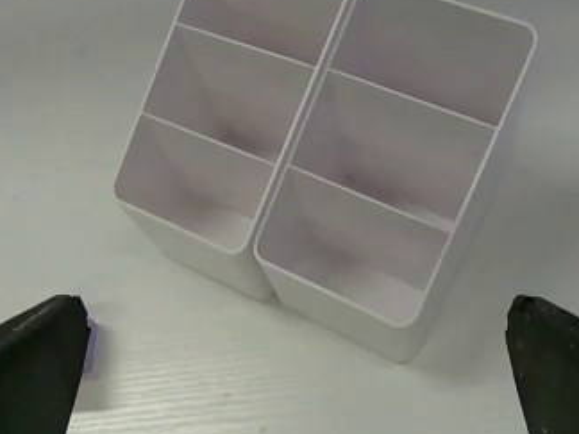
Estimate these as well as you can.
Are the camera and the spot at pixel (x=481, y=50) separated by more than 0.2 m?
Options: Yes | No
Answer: Yes
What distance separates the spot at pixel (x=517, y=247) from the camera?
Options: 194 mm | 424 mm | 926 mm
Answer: 424 mm
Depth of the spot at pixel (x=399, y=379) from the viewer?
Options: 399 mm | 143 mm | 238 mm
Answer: 399 mm
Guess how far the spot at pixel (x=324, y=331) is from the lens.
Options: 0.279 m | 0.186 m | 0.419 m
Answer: 0.419 m
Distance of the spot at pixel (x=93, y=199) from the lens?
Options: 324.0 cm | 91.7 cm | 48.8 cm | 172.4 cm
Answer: 48.8 cm
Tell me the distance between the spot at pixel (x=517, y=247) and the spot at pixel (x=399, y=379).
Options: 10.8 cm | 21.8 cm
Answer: 10.8 cm
